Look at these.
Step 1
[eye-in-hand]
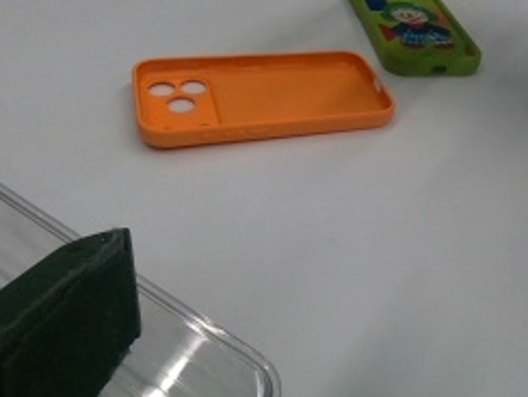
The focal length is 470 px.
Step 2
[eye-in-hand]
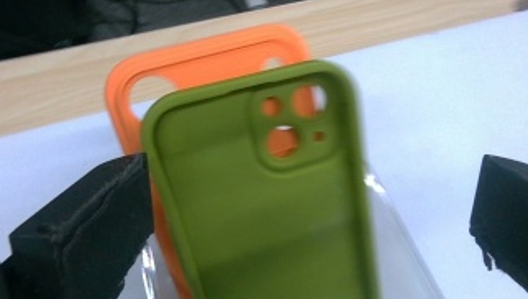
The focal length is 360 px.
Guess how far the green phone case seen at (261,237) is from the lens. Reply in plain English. The camera is 14.2 centimeters from the green phone case seen at (261,237).
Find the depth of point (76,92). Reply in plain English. 30.1 centimeters.
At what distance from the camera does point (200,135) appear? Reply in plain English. Approximately 12.9 centimeters.
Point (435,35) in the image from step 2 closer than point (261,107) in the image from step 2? No
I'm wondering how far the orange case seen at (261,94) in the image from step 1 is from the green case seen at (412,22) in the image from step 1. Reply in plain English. I get 15.1 centimeters.
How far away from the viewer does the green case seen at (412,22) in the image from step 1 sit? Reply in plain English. Its depth is about 36.6 centimeters.
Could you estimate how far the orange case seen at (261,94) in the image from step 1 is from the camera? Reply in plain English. Approximately 30.9 centimeters.
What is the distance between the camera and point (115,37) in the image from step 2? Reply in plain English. It's about 131.8 centimeters away.
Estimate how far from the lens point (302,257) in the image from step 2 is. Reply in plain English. Roughly 14.7 centimeters from the viewpoint.
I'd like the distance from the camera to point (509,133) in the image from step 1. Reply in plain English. I'd estimate 29.1 centimeters.
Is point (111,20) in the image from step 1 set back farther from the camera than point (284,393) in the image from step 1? Yes
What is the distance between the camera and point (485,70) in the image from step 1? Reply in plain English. Approximately 34.1 centimeters.
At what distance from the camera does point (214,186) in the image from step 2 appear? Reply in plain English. It's about 13.5 centimeters away.
